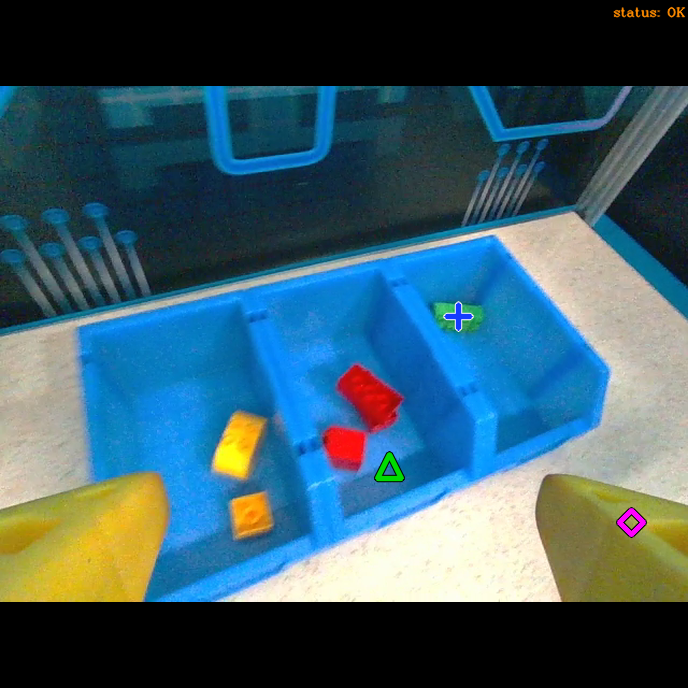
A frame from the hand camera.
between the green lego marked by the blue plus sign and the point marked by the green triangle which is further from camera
The green lego marked by the blue plus sign is deeper.
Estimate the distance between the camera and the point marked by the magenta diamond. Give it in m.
That's 0.067 m.
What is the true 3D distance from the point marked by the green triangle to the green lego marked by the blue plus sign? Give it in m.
Best guess: 0.210 m.
